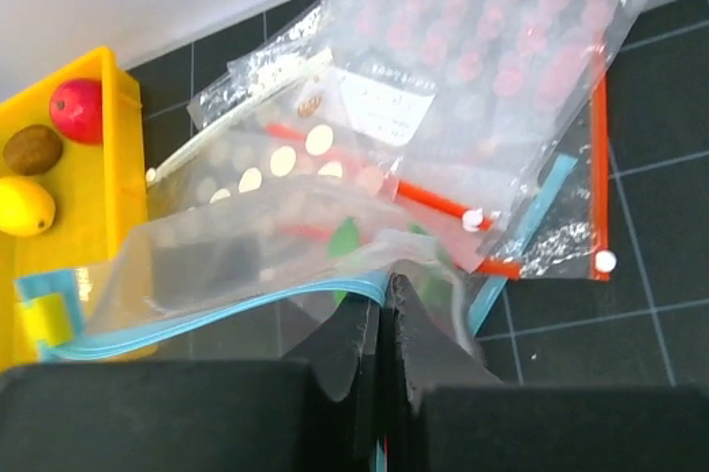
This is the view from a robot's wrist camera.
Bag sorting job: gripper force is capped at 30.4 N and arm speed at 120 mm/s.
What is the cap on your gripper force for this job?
The gripper force is capped at 30.4 N.
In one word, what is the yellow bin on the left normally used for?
Storage
How far would I have to move to get from the kiwi @ (34, 149) to the red ball @ (78, 108) in a straight line? No need to be exact.
~11 cm
Please check if the red ball @ (78, 108)'s width goes beyond 4 cm. (Y/N)
Y
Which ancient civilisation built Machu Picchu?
The Inca
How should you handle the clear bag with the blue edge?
Hold it by its blue edge and move slowly so the thin plastic doesn't tear or snag.
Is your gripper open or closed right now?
Closed, on a bag's edge
